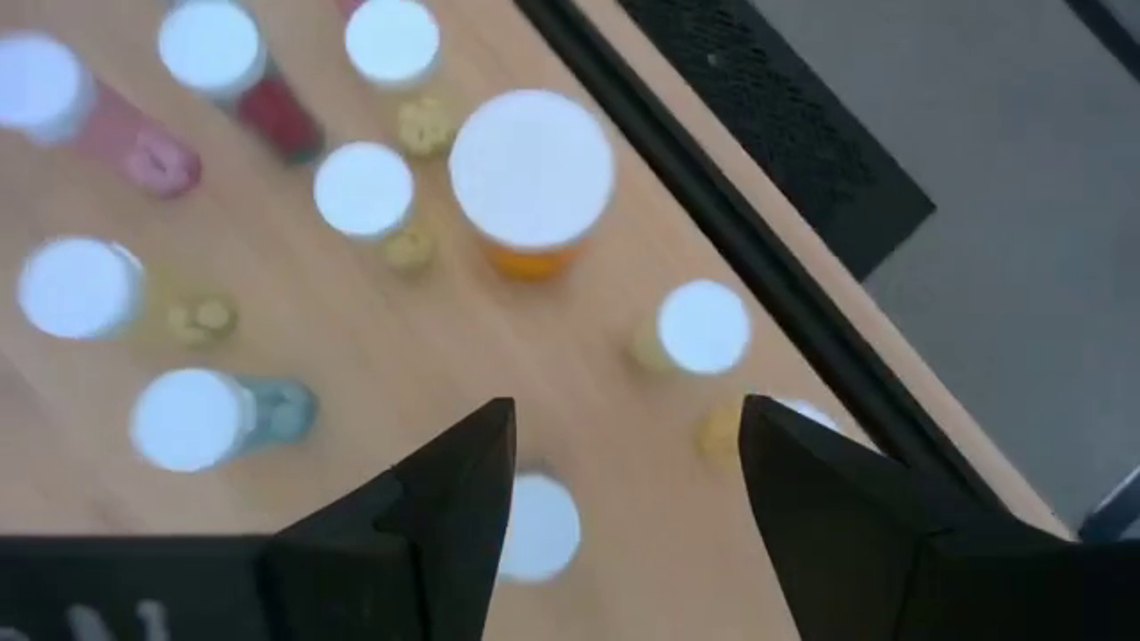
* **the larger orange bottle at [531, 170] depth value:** 15.8 cm.
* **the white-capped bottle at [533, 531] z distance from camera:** 15.0 cm.
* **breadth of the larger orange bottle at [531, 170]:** 4.5 cm.
